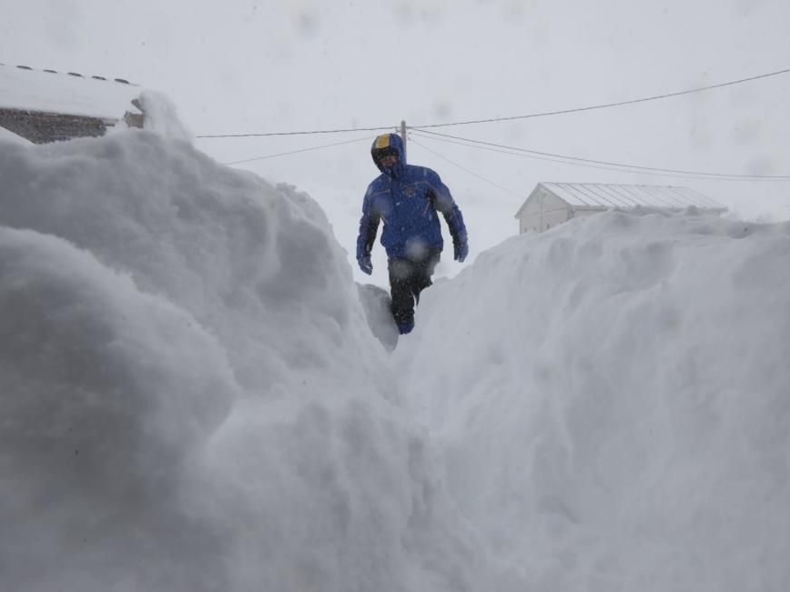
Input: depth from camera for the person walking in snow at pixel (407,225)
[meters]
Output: 4.85 metres
